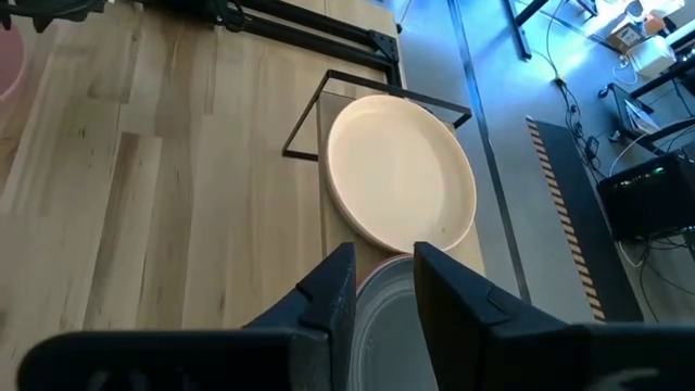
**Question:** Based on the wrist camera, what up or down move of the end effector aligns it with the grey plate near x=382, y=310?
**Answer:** down: 0.136 meters

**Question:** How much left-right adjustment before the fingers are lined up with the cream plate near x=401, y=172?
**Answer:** right: 0.043 meters

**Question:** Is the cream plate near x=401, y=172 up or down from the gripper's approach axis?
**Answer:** down

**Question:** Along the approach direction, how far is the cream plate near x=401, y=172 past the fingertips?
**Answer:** around 0.293 meters

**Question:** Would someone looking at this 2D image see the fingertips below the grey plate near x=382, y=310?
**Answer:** no

